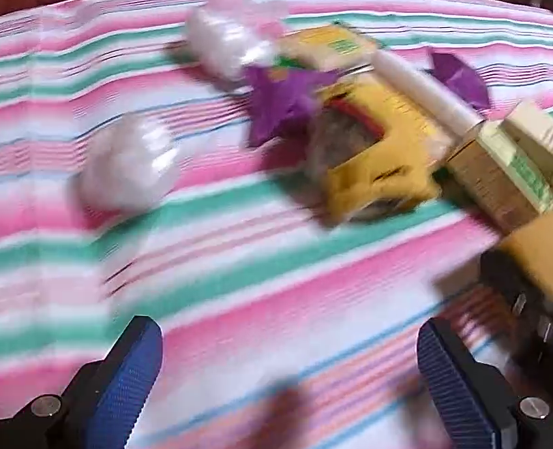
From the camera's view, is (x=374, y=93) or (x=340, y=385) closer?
(x=340, y=385)

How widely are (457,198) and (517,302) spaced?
10.3cm

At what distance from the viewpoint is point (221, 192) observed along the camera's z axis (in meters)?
0.213

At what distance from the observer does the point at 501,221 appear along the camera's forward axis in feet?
0.750

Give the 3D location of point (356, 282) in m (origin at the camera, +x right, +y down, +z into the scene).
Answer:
(0.038, 0.028, 0.194)

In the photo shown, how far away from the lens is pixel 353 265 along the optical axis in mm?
200

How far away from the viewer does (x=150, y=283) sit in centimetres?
17.9

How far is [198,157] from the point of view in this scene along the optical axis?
0.226m

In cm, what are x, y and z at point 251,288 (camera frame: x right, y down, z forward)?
(-1.1, 2.8, 18.4)

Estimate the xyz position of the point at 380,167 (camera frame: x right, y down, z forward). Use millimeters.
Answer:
(49, -26, 192)

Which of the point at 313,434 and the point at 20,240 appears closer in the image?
the point at 313,434

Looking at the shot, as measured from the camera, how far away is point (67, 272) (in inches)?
6.98

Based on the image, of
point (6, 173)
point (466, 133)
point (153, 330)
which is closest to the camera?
point (153, 330)

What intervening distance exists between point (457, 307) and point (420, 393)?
5.3 cm

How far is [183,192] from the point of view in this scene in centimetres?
20.9

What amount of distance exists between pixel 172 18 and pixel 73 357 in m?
0.281

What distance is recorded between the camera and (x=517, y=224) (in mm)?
222

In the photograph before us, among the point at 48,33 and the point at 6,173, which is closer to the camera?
the point at 6,173

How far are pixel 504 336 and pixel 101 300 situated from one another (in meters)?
0.196

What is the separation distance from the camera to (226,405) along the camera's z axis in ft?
0.497

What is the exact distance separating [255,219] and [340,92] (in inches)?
2.93

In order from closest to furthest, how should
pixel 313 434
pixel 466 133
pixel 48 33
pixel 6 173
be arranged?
1. pixel 313 434
2. pixel 6 173
3. pixel 466 133
4. pixel 48 33

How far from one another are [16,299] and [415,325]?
0.600ft
